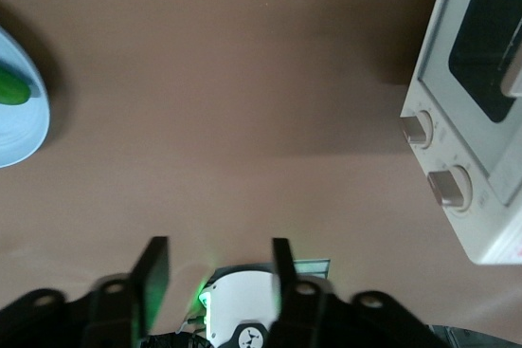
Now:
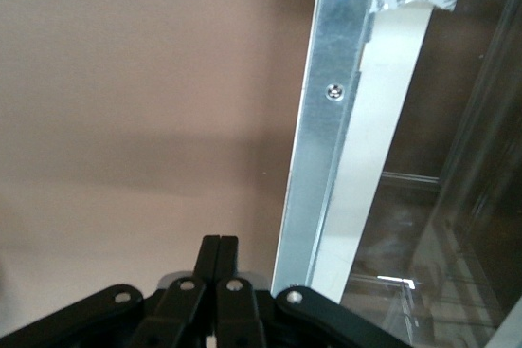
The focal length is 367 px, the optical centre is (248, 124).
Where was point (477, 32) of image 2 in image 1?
out of view
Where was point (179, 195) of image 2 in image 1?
out of view
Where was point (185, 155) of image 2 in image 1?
out of view
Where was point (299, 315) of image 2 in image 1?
on the gripper
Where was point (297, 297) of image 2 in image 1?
on the gripper
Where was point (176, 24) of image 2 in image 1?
out of view
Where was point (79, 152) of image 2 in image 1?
out of view
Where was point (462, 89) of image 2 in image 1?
out of view
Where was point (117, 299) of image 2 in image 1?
on the gripper
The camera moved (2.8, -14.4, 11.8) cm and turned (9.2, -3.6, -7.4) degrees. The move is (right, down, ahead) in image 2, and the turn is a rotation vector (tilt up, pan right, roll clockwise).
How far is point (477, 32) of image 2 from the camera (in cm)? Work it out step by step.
In image 1: out of view, so can't triangulate
Estimated depth ≈ 16.3 cm
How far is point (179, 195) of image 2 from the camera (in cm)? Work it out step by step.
In image 1: out of view, so can't triangulate
Estimated depth ≈ 22.6 cm
